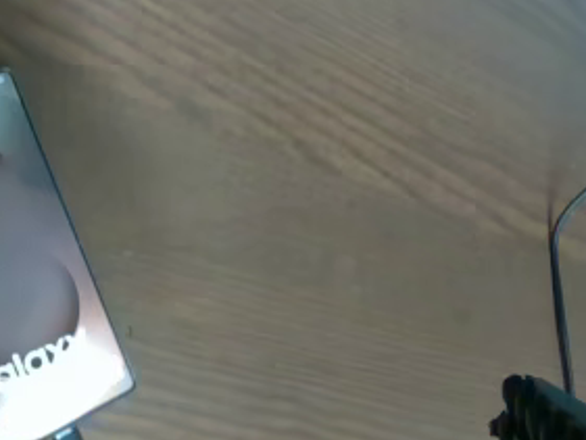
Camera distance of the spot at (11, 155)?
approximately 29.2 centimeters
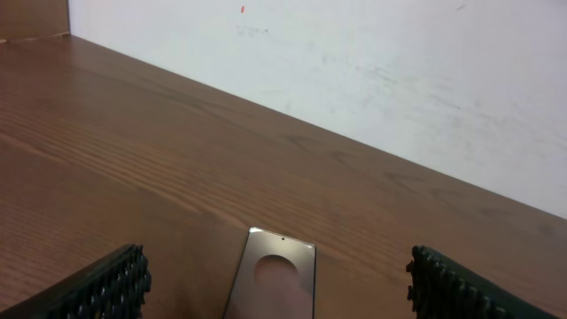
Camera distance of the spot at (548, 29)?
approximately 49.3 centimeters
